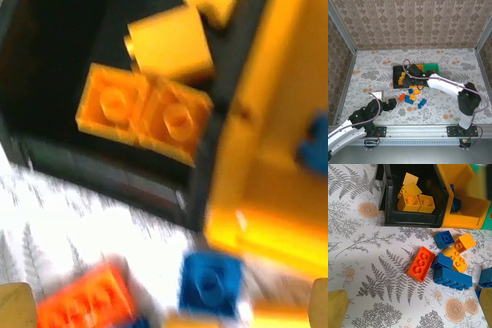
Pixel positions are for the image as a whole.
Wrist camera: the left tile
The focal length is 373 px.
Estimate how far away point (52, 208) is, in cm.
24.1
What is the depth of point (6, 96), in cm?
18.4
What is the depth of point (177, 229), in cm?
22.0
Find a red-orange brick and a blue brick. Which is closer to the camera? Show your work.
Red-orange brick: at (85, 309), depth ≈ 21.4 cm
Blue brick: at (210, 282), depth ≈ 19.3 cm
Comparison: 19.3 < 21.4
Closer: blue brick
